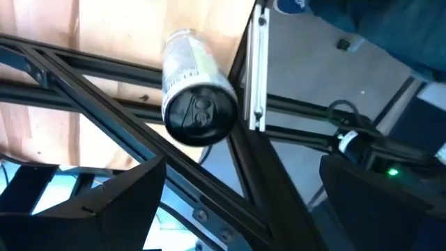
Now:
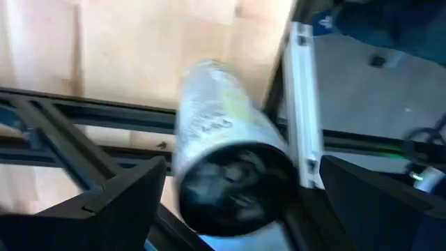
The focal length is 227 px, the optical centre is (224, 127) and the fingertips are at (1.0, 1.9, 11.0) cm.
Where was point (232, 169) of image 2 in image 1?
[199, 101]
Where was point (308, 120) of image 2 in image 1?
[259, 84]
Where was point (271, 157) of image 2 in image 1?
[224, 97]
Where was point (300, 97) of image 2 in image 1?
[256, 66]
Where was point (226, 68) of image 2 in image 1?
[201, 37]
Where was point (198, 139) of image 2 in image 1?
[179, 82]
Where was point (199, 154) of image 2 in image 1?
[180, 89]
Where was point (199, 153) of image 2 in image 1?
[179, 89]
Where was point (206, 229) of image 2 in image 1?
[182, 141]
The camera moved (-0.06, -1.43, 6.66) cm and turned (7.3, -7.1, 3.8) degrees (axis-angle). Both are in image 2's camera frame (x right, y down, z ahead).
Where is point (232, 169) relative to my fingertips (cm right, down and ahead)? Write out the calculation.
Same point in image 1: (199, 101)
Lens distortion: small
Corrected for the turn = (199, 101) rotated by (-7.3, 7.1, -3.8) degrees = (227, 131)
Shift in y = 131 - 169 = -38 px
Pixels from centre = 131 - 127 = 4 px
Depth = (focal length * move down - pixels from centre * move ahead) / shift = (227 * (-1.43) - 4 * 6.66) / (-38) = (-324.61 - 26.64) / (-38) = -351.25 / (-38) = 9.2 cm
Right of the camera = (x - centre x) * depth / focal length = (232 - 224) * 9.2 / 227 = 0.3 cm
Down from the camera = (y - centre y) * depth / focal length = (169 - 127) * 9.2 / 227 = 1.7 cm
Offset = (right, down, depth) - fingertips = (0.3, 1.7, 9.2) - (1.0, 1.9, 11.0) = (-0.7, -0.2, -1.8) cm
Would closing now pinch that exact spot? yes
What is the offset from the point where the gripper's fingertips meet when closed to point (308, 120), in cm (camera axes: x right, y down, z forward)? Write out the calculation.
Same point in image 1: (259, 84)
Lens distortion: small
Corrected for the turn = (259, 84) rotated by (-7.3, 7.1, -3.8) degrees = (286, 110)
Shift in x = 286 - 308 = -22 px
Pixels from centre = 286 - 224 = 62 px
Depth = (focal length * move right - pixels from centre * move ahead) / shift = (227 * (-0.06) - 62 * 6.66) / (-22) = (-13.62 - 412.92) / (-22) = -426.54 / (-22) = 19.4 cm
Right of the camera = (x - centre x) * depth / focal length = (308 - 224) * 19.4 / 227 = 7.2 cm
Down from the camera = (y - centre y) * depth / focal length = (120 - 127) * 19.4 / 227 = -0.6 cm
Offset = (right, down, depth) - fingertips = (7.2, -0.6, 19.4) - (1.0, 1.9, 11.0) = (6.2, -2.5, 8.4) cm
Would closing now pinch that exact spot? no
